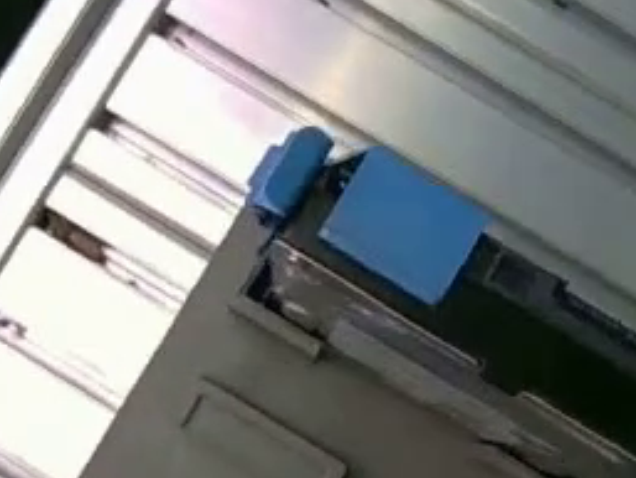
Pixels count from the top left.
Point 261,50 and point 63,55: distance in inches? 2.7 in
Tell me how far into the scene point 285,102 sits, measured from the camera. I need it in inches. 13.9 in
Estimate the true distance between point 464,422 and point 387,196. I need it in inches. 5.6 in
Point 263,174 or point 63,55, which one's closer? Point 263,174
Can you tell me which is farther away, point 387,196 or point 464,422? Point 464,422
